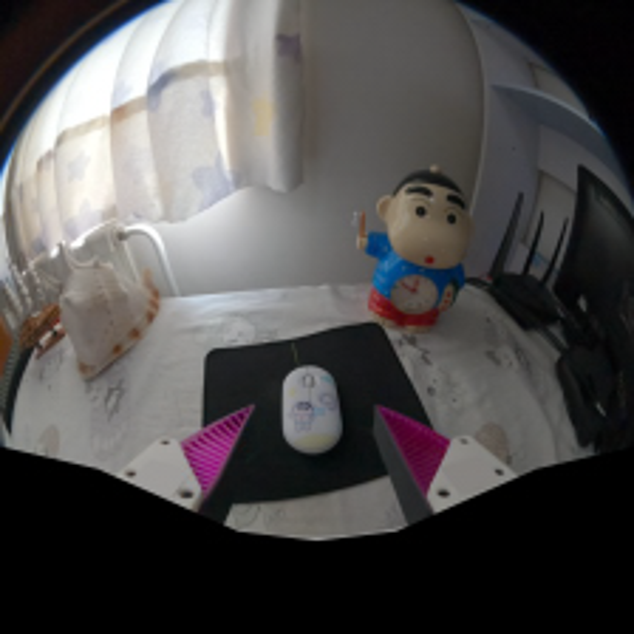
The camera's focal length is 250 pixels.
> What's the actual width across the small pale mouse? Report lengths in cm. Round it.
Around 5 centimeters, I'd say.
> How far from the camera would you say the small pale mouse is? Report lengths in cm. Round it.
Maybe 23 centimeters.
